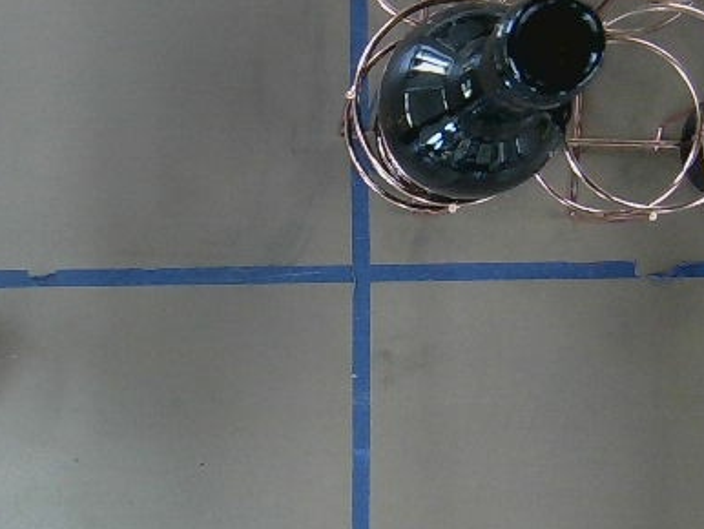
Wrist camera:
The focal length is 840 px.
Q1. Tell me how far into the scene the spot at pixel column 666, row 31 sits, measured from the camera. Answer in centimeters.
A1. 48.7 centimeters.

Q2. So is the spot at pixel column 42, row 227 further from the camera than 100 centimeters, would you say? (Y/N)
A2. N.

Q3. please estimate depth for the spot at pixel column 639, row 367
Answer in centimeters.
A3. 49.0 centimeters.

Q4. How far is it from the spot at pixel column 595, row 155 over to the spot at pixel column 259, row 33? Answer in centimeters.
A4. 19.9 centimeters.

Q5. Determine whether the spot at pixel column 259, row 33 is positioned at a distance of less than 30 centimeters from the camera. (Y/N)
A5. N.

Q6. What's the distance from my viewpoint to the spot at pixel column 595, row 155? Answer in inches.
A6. 19.2 inches.

